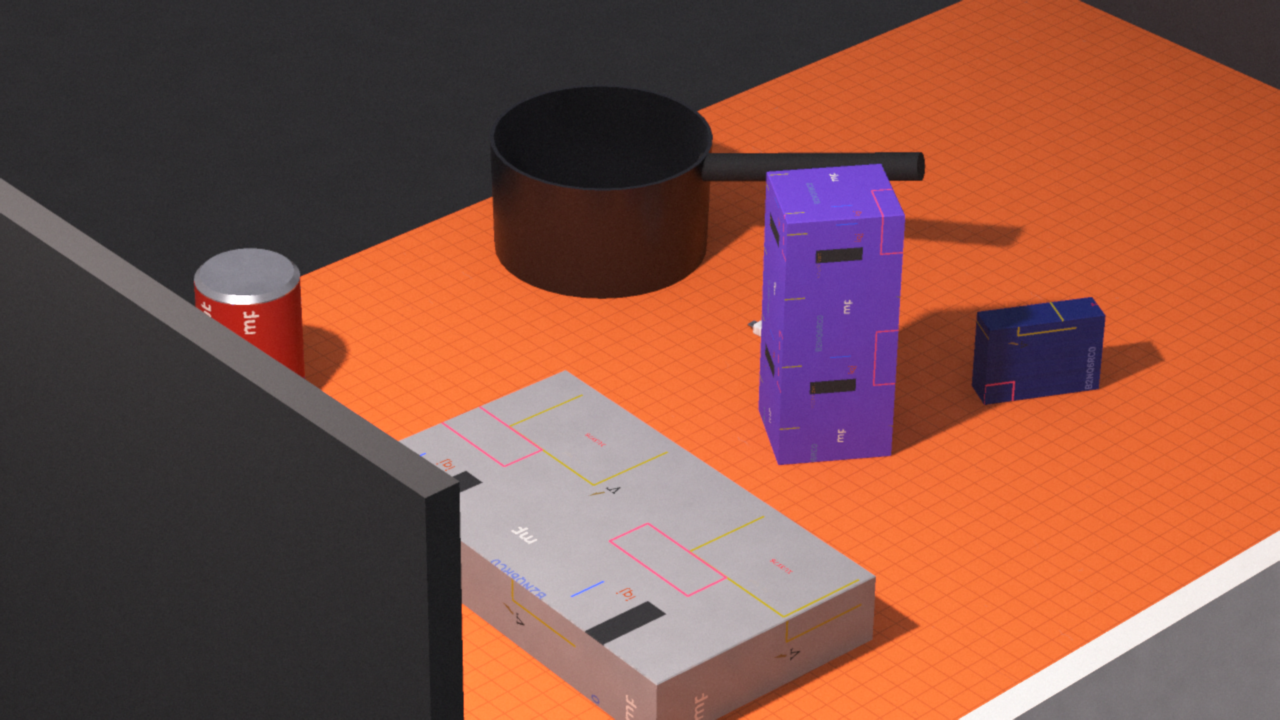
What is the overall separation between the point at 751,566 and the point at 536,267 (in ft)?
1.516

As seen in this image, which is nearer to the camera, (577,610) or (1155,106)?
(577,610)

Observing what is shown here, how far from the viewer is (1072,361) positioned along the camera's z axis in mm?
2502

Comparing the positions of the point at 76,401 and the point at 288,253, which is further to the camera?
the point at 288,253

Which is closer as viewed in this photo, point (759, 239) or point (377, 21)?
point (759, 239)

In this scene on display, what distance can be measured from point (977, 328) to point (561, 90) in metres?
0.416

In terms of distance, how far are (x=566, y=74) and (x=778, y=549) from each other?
7.829 ft

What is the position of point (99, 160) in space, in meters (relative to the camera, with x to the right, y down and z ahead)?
(-0.680, -0.251, 4.367)

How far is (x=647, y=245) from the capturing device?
260.6 cm

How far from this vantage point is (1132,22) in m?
3.028

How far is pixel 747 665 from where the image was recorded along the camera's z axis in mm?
2183

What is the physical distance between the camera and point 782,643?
2198 mm

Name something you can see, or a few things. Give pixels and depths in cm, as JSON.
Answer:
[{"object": "box", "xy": [1038, 350], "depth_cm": 248.9}]

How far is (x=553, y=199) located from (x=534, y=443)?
0.938ft

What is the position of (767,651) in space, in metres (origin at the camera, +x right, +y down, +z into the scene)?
(0.080, 0.184, 2.191)

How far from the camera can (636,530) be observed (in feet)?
7.454

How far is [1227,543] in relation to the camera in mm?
2358

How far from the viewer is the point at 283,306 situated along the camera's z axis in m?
2.420
